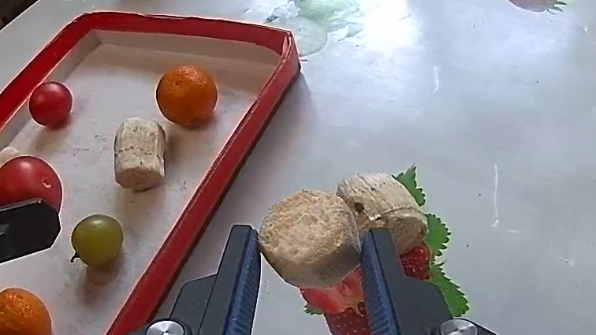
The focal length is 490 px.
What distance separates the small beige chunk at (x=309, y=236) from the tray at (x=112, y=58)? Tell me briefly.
About 30.1 centimetres, straight-line.

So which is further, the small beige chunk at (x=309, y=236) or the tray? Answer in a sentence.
That's the tray.

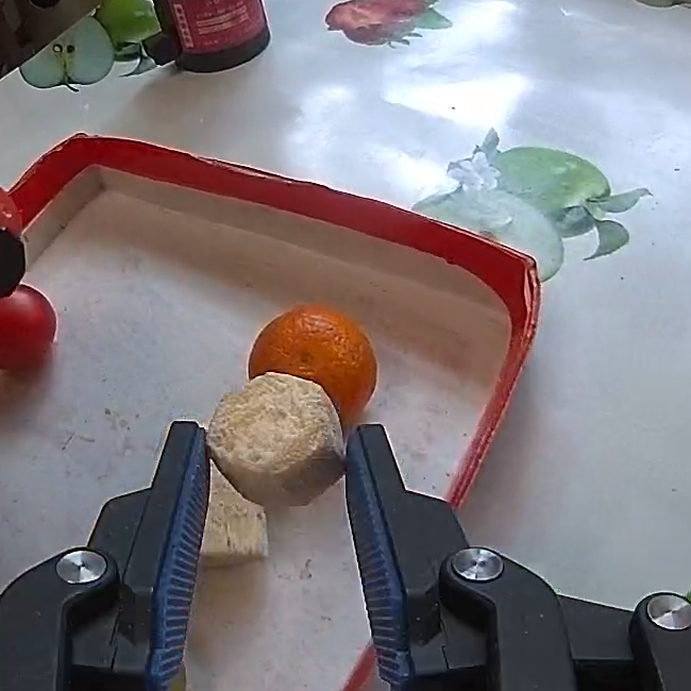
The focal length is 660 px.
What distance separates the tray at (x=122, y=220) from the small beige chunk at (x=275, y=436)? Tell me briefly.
About 17.8 centimetres, straight-line.

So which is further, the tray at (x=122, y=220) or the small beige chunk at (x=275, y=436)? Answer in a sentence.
That's the tray.

